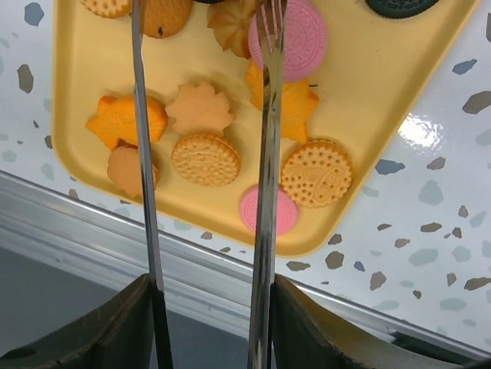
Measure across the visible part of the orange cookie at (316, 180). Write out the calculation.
Physical size ≈ 4.7 cm
Opposite edges: (316, 140), (316, 207)
Size in the image = 207 - 140 = 67 px
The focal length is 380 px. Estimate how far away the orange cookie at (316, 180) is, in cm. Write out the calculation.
Distance from the camera = focal length × physical size / size in the image = 380 × 4.7 / 67 = 26.7 cm
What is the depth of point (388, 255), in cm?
29.8
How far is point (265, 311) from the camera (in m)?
0.139
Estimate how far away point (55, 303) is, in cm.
42.0
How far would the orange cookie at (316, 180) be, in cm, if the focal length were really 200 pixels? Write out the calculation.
Distance from the camera = focal length × physical size / size in the image = 200 × 4.7 / 67 = 14.0 cm
